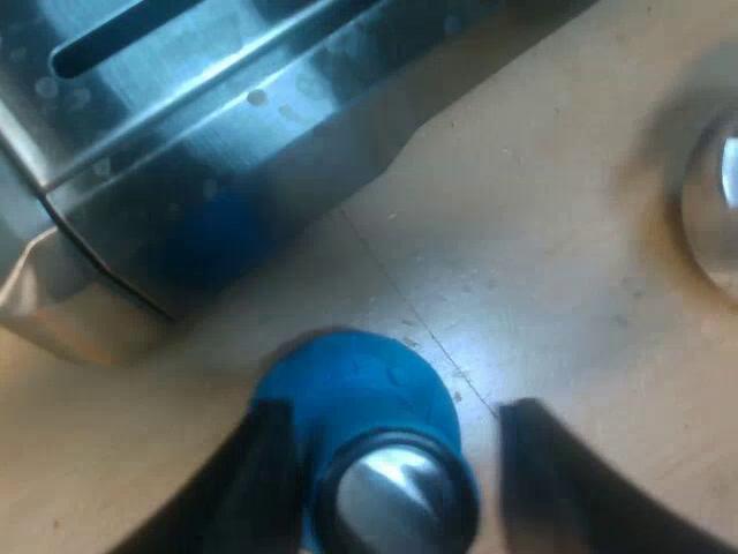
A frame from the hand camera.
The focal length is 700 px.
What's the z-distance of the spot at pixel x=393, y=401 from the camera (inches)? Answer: 4.8 inches.
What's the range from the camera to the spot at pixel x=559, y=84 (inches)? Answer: 7.1 inches.
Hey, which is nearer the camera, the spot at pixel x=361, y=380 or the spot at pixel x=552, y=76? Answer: The spot at pixel x=361, y=380.
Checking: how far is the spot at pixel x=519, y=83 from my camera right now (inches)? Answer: 7.0 inches.
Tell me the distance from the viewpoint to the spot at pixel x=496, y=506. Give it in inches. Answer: 6.7 inches.
